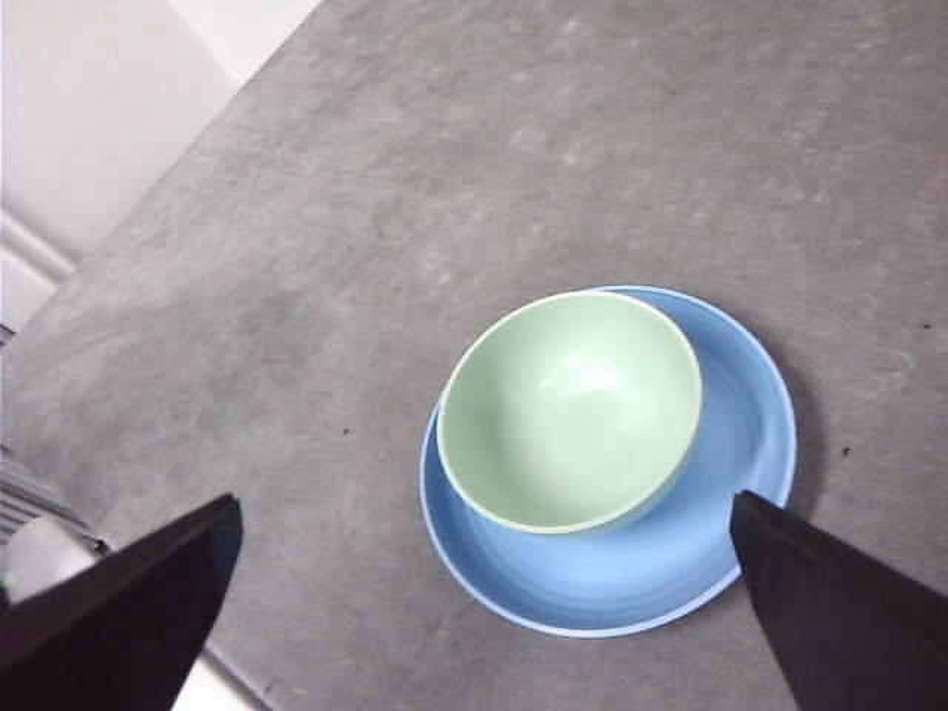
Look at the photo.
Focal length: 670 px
**Question:** gap between jaw tips and the plate @ (748,446)?
A: 0.251 m
B: 0.499 m
**Answer:** A

**Question:** Still short of the bowl @ (571,411) after the jaws advance 0.4 m straight ahead?
A: Yes
B: No
**Answer:** B

**Question:** am i left of the bowl @ (571,411)
A: No
B: Yes
**Answer:** B

